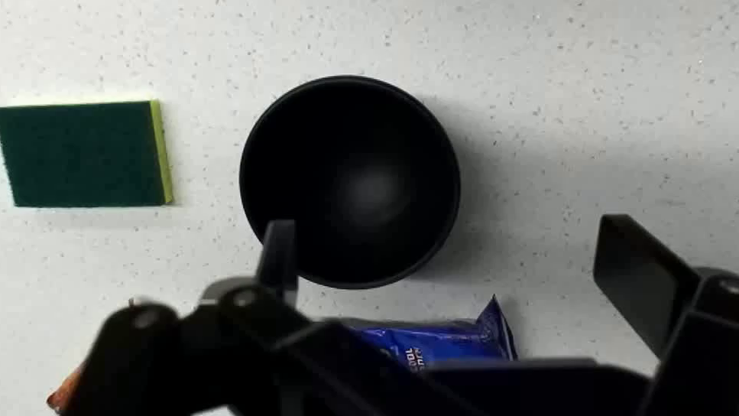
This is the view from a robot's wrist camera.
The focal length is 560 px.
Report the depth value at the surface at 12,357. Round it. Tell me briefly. Close to 44 centimetres.
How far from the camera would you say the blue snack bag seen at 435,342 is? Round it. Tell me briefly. Looks like 36 centimetres.
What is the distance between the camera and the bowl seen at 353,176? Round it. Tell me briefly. I'd estimate 36 centimetres.
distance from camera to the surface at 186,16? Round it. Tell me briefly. 34 centimetres, roughly.
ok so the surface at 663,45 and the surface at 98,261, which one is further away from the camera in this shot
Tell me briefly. I'd go with the surface at 98,261.
